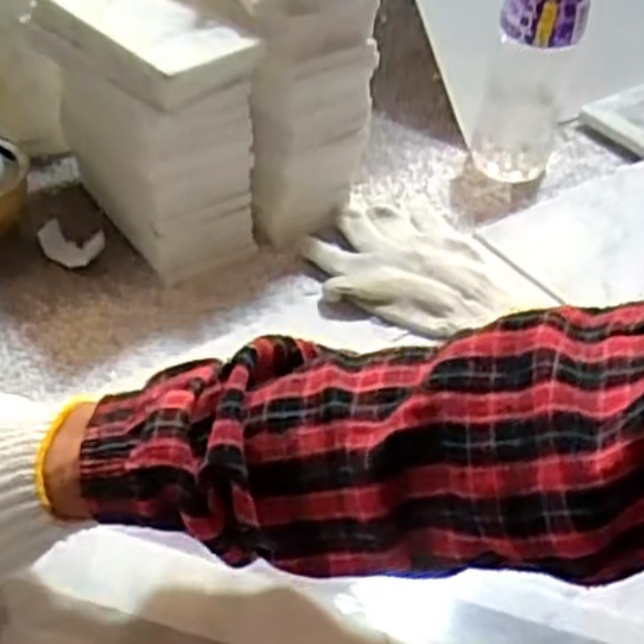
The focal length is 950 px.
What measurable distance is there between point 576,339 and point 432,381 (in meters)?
0.052

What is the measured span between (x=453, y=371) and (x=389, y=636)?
0.578 feet

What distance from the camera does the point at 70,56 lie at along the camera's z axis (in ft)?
2.134

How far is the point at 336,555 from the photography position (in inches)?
14.30

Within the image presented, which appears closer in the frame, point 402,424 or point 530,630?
point 402,424

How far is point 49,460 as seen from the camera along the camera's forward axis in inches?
15.69

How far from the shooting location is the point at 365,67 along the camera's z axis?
63.3 cm

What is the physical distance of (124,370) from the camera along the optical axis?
0.602m

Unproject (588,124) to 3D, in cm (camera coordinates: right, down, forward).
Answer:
(23.3, -17.2, 83.6)

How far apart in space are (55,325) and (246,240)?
0.488 feet

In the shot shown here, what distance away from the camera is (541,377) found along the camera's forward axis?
1.061 feet

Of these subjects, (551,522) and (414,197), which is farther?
(414,197)

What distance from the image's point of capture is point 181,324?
0.634 meters

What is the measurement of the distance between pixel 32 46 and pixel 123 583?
40.2 cm

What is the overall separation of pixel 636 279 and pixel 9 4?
1.637 ft

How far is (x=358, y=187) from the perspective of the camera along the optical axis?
73.3 cm

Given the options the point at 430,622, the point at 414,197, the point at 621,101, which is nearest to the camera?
the point at 430,622

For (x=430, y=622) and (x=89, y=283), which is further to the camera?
(x=89, y=283)

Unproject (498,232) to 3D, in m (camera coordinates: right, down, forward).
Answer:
(0.134, -0.068, 0.726)

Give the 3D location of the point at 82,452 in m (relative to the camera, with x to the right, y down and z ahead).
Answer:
(-0.099, 0.054, 0.391)

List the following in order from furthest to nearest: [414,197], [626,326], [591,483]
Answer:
[414,197] → [626,326] → [591,483]

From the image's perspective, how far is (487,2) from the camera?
0.722m

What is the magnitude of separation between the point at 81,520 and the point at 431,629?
17.6cm
